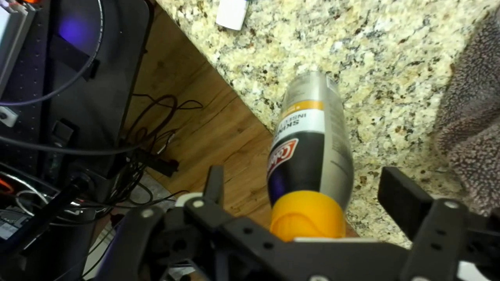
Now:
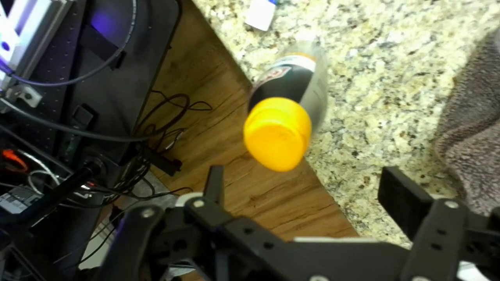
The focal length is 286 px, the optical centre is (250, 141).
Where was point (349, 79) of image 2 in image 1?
[336, 75]
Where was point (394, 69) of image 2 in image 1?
[384, 60]
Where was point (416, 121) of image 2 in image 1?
[412, 114]
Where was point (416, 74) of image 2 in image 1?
[409, 63]
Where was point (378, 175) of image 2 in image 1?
[374, 174]
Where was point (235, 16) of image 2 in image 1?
[205, 16]
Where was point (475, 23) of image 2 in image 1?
[473, 2]
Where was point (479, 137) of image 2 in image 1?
[485, 135]
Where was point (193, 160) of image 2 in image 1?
[189, 159]
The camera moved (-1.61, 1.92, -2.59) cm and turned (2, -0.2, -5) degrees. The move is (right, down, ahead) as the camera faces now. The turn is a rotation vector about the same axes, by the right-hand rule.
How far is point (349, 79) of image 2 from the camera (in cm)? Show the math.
Match in image 1: (336, 75)
Lens distortion: small
With the camera's turn undone = (336, 75) rotated by (-2, 0.2, 5) degrees = (341, 93)
Parallax in y = 93 − 79 = 14 px
Pixels from centre = 93 − 141 = -48 px
Depth = (focal length × move down − pixels from centre × move ahead) ÷ parallax = (286 × 1.92 − (-48) × (-2.59)) ÷ 14 = (549.12 − 124.32) ÷ 14 = 424.8 ÷ 14 = 30.3 cm
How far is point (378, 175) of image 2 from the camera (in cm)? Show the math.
Match in image 1: (374, 174)
Lens distortion: small
With the camera's turn undone = (374, 174) rotated by (-2, 0.2, 5) degrees = (372, 195)
Parallax in y = 195 − 175 = 20 px
Pixels from centre = 195 − 141 = 54 px
Depth = (focal length × move down − pixels from centre × move ahead) ÷ parallax = (286 × 1.92 − 54 × (-2.59)) ÷ 20 = (549.12 − (-139.86)) ÷ 20 = 688.98 ÷ 20 = 34.4 cm
